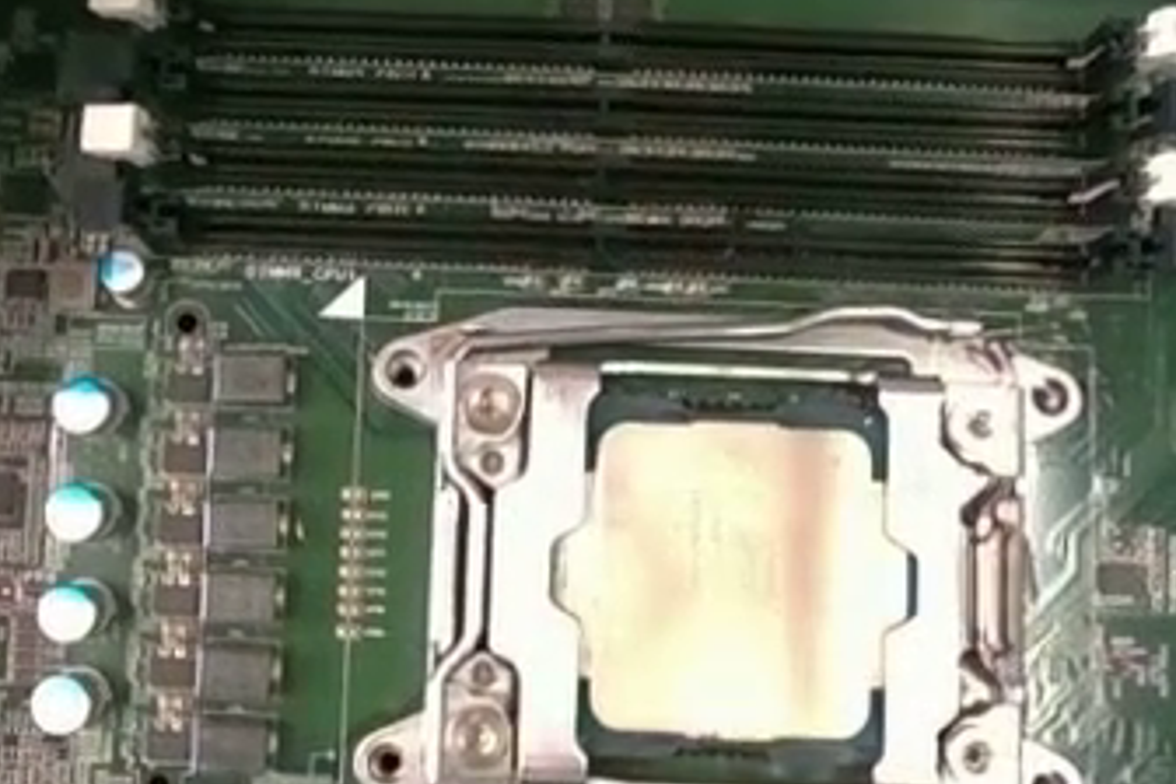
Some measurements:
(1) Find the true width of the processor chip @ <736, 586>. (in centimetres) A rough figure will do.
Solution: Somewhere near 5 centimeters.
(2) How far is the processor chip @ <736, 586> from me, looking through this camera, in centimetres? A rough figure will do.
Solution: Estimated at 19 centimeters.
